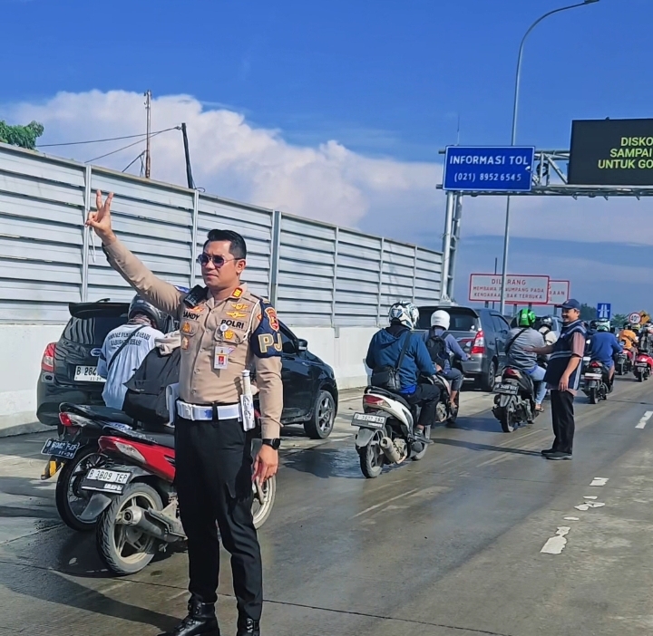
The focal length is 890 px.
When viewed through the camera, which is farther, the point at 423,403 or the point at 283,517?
the point at 423,403

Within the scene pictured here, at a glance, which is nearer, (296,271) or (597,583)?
(597,583)

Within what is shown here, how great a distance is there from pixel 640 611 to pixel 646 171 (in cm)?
2215

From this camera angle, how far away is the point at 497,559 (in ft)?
20.3

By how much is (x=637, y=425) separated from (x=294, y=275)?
6888 mm

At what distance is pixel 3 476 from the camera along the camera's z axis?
844 centimetres

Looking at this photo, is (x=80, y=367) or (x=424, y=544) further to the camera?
(x=80, y=367)

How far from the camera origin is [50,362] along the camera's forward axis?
9398 mm

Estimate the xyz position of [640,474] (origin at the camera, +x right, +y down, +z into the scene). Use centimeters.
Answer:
(346, 172, 976)

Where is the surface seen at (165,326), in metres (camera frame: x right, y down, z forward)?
(-1.57, 0.08, 8.63)

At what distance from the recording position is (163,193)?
44.0 feet

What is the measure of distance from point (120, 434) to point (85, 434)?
51 cm

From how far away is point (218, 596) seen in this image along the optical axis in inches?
209

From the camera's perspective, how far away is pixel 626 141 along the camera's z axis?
2555cm

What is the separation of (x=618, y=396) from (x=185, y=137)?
31.2 metres

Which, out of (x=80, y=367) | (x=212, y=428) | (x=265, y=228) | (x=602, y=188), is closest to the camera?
(x=212, y=428)

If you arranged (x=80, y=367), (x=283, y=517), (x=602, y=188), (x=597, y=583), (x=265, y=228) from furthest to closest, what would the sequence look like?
(x=602, y=188) > (x=265, y=228) > (x=80, y=367) > (x=283, y=517) > (x=597, y=583)

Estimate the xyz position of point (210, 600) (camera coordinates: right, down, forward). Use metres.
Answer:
(-0.60, 1.46, 4.58)

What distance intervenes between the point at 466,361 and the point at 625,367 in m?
10.6

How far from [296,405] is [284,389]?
0.46 m

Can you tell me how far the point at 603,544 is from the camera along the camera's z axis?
21.8 feet

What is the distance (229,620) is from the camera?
4891mm

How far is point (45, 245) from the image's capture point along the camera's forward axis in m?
11.4
